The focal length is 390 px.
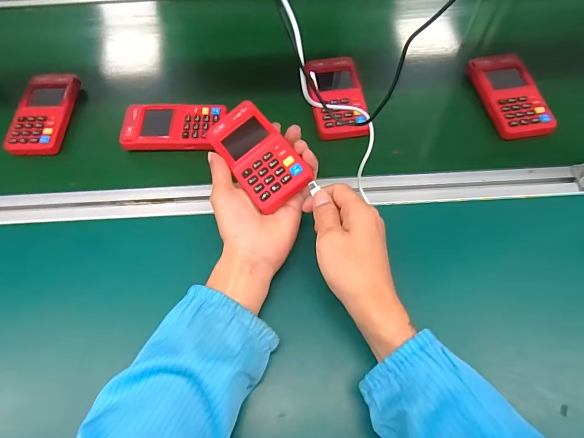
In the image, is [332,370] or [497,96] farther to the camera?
[497,96]

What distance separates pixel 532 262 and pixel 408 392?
23.5cm

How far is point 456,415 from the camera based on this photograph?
0.295 m

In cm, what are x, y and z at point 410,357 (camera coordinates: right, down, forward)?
(9.3, 11.0, 31.0)

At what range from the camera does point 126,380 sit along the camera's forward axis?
0.322 metres

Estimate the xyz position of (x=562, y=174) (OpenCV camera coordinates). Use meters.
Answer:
(0.325, -0.053, 0.477)

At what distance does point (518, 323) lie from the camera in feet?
1.337

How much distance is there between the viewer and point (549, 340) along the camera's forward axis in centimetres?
39.1

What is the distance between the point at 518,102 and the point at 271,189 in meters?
0.352

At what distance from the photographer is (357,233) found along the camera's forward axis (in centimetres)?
34.2

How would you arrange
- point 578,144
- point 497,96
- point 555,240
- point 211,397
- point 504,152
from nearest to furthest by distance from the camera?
1. point 211,397
2. point 555,240
3. point 497,96
4. point 578,144
5. point 504,152

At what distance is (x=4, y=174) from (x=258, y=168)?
1235mm

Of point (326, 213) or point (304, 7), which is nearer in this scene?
point (326, 213)

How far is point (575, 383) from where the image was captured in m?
0.375

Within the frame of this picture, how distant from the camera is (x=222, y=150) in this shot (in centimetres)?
44.7

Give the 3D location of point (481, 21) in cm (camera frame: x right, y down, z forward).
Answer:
(35.4, -37.2, 73.8)

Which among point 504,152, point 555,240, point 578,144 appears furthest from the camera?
point 504,152

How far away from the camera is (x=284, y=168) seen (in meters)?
0.410

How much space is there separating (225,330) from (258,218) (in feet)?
0.390

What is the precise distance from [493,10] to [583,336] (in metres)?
0.589

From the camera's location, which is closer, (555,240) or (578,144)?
(555,240)

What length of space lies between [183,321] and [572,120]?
82.3 centimetres

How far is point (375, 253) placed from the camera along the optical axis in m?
0.338
